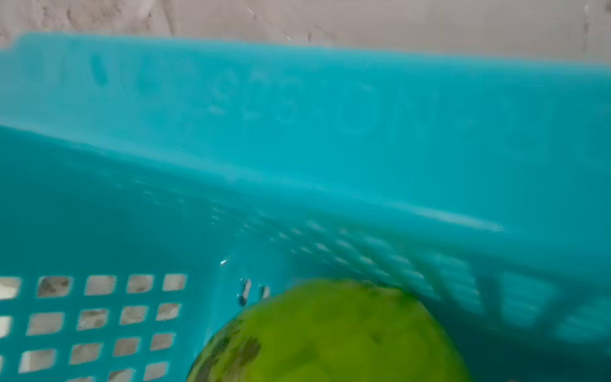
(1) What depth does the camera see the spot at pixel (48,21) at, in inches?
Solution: Somewhere near 10.1 in.
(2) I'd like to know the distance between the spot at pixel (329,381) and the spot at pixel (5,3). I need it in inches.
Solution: The distance is about 12.4 in.
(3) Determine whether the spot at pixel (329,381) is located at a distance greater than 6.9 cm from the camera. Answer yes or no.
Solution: yes
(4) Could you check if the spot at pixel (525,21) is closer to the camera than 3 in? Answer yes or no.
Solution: no
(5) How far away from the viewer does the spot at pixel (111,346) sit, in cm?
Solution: I'd say 15.2 cm.
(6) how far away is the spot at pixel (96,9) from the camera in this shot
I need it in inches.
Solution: That's 9.3 in.
